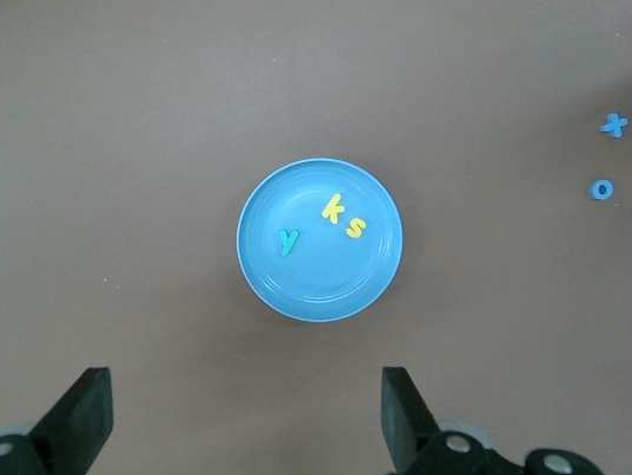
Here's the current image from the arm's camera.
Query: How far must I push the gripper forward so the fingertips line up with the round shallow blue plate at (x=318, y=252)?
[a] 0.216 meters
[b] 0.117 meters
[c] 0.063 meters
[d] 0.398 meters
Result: d
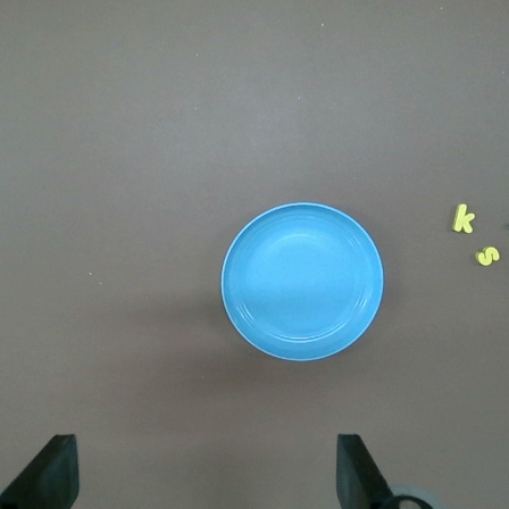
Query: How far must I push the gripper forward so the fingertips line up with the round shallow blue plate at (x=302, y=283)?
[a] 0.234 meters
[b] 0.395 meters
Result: b
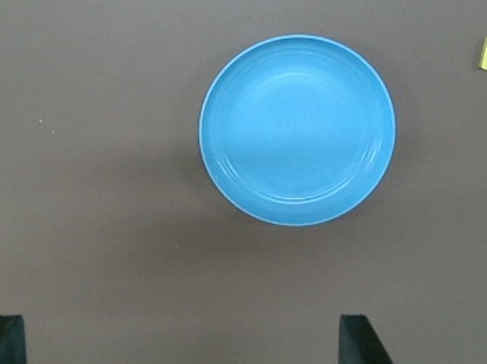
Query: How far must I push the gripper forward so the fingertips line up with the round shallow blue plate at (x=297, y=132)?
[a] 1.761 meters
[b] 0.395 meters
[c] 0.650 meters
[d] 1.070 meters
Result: b
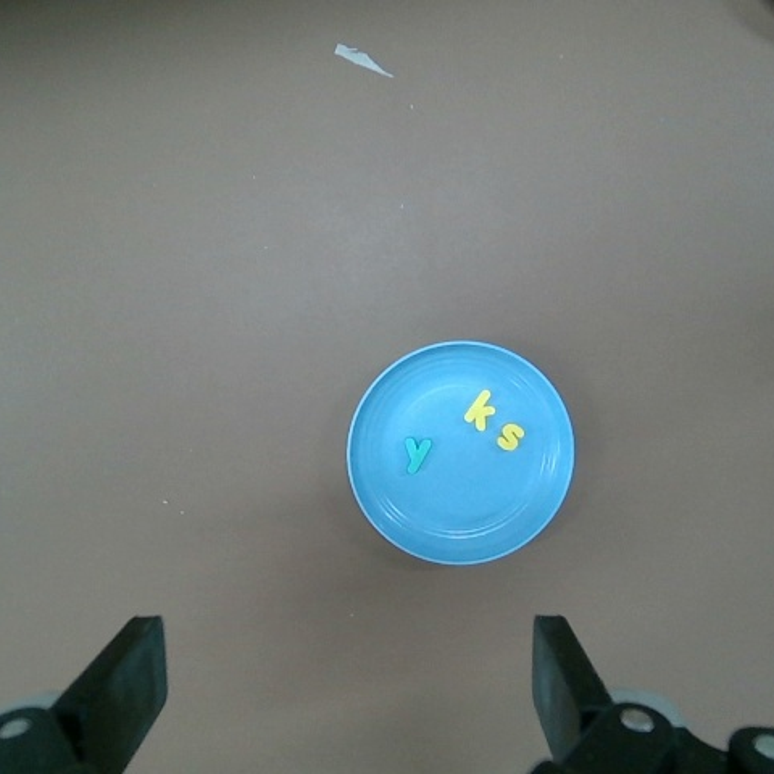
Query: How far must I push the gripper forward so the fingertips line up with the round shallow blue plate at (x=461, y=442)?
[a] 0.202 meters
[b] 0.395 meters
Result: b
